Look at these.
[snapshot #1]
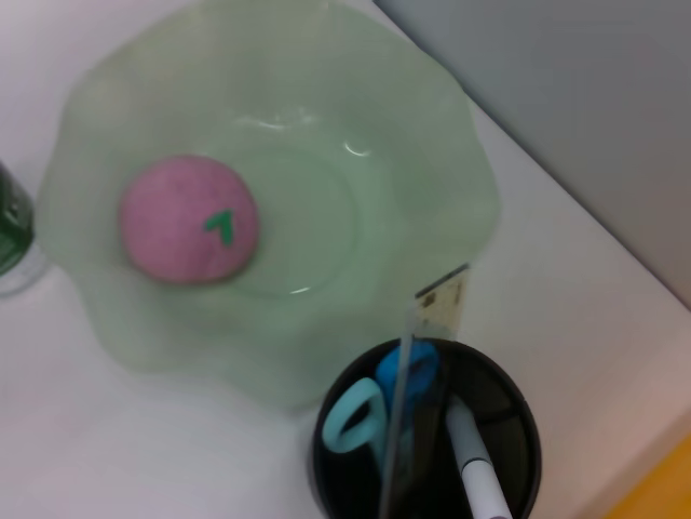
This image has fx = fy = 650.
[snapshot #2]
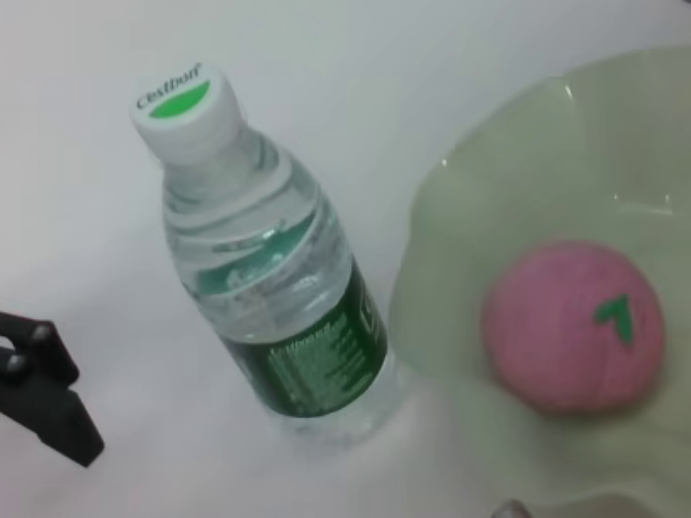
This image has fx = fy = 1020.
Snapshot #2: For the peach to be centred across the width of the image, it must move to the left.
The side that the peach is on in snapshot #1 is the left.
